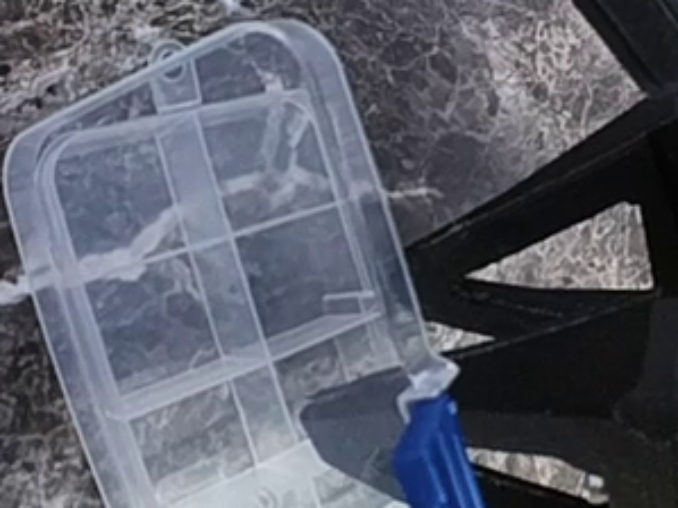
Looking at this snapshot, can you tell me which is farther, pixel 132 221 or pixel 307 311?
pixel 307 311

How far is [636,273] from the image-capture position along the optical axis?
257mm

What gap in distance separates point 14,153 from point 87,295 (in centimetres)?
3.1

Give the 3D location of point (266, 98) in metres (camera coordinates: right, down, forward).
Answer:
(-0.017, -0.036, 0.176)

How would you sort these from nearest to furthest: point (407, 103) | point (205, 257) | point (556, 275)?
point (205, 257), point (407, 103), point (556, 275)

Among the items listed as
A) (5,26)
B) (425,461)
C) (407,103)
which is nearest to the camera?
(425,461)

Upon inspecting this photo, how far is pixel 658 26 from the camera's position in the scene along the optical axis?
0.266 feet

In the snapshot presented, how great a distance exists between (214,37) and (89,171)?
0.04 meters

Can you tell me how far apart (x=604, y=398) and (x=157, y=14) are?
124 mm

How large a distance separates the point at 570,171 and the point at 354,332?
6.4 cm

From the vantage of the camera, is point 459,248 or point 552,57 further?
point 552,57

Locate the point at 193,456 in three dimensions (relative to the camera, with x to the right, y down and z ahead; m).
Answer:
(-0.030, 0.043, 0.158)

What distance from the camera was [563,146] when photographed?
0.24 m

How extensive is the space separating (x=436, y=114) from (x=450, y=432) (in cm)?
12.4

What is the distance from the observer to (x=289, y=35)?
17.9 cm

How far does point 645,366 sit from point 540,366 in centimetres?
1.8

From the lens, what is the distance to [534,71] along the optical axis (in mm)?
237

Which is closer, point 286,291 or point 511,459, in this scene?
point 286,291

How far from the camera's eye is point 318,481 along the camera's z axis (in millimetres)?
173

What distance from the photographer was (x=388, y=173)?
196mm

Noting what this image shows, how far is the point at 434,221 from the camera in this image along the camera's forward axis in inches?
8.03

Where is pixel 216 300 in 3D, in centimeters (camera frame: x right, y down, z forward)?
(-2.6, 1.0, 16.5)

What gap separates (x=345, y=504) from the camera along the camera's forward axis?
0.578ft
